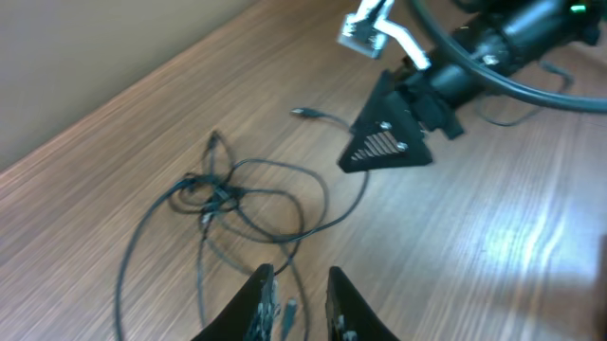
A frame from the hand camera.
How far does the point at column 359, row 267 lie from the point of view of this shot? Tell me briefly.

Approximately 15.3 inches.

Find which of the point at column 437, row 307 and the point at column 285, row 131 lies farther from the camera. Tell me briefly.

The point at column 285, row 131 is the farther one.

Distance of the point at column 358, row 147 relative to the point at column 443, row 306? Tell me briefly.

10.2 inches

What depth does the camera see the point at column 358, row 147 at? Tell me briefly.

About 10.4 inches.

